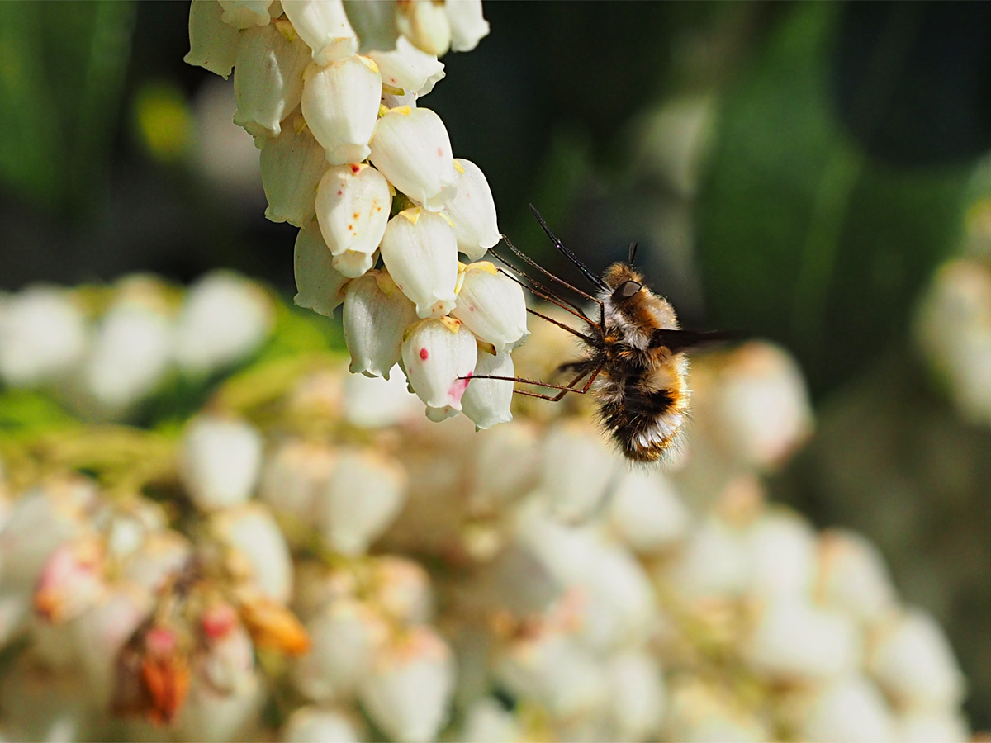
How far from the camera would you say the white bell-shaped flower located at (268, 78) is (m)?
It's 0.095 m away.
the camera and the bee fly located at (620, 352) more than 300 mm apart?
no
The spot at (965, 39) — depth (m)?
Depth: 0.178 m.
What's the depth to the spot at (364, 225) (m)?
0.096 m, roughly.
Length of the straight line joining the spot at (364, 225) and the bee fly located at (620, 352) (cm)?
Close to 3.7 cm.
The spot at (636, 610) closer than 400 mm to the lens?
yes
